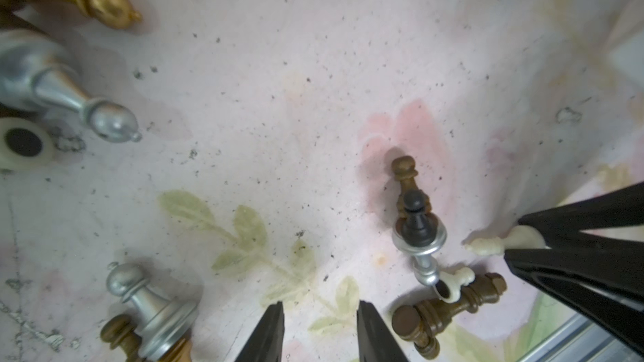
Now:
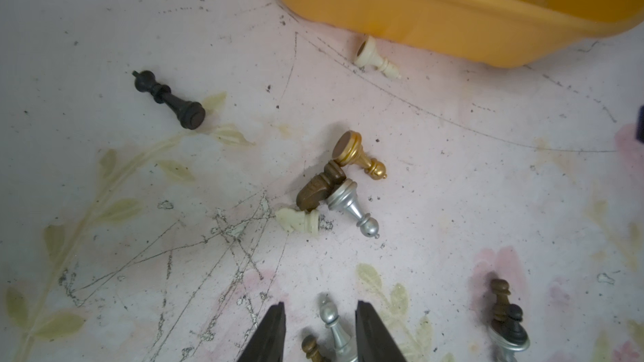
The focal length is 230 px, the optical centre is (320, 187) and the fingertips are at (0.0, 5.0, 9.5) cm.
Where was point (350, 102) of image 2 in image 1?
out of view
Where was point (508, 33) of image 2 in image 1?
out of view
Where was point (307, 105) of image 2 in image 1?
out of view
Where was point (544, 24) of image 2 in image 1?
out of view
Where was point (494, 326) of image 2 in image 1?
[397, 228]
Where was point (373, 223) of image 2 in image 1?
[116, 113]
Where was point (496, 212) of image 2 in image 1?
[385, 46]
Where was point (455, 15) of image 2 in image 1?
out of view
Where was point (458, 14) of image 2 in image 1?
out of view
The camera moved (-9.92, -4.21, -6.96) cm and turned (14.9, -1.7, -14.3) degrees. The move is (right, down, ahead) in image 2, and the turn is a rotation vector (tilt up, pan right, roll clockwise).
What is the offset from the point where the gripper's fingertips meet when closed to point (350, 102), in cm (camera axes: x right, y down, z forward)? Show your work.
Same point in image 1: out of view, so can't triangulate
Depth ~ 17.3 cm
Right of the camera ~ 2.3 cm
Down from the camera ~ -6.0 cm
From the fingertips = (right, down, depth) - fingertips = (2.3, -6.0, 17.3) - (0.0, 5.0, 9.5) = (2.3, -11.0, 7.8) cm
Would closing now pinch that exact spot? no
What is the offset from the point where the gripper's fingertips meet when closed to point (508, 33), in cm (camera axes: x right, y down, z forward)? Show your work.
Same point in image 1: out of view, so can't triangulate
Depth ~ 13.9 cm
Right of the camera ~ 11.4 cm
Down from the camera ~ -8.7 cm
From the fingertips = (right, down, depth) - fingertips = (11.4, -8.7, 13.9) - (0.0, 5.0, 9.5) = (11.4, -13.7, 4.4) cm
Would closing now pinch that exact spot? no
